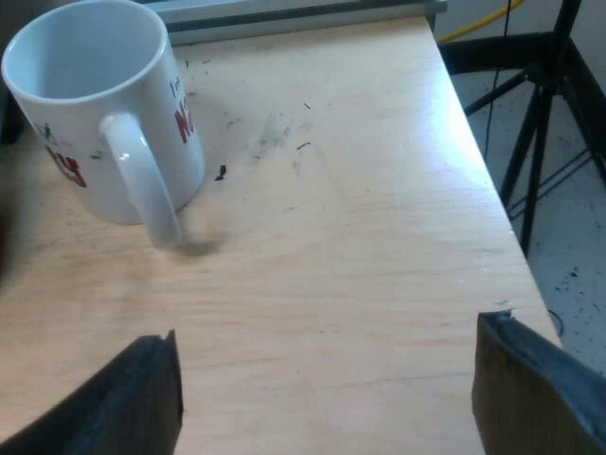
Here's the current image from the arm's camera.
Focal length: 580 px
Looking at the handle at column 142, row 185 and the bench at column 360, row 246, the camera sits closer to the handle.
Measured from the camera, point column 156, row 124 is 29.9 centimetres away.
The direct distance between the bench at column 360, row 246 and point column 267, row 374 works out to 9.1 centimetres.
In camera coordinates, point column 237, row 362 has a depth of 29.2 centimetres.
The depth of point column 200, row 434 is 27.2 centimetres.
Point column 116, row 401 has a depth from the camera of 8.4 centimetres.
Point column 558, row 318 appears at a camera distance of 114.6 centimetres.
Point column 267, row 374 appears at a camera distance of 28.8 centimetres.
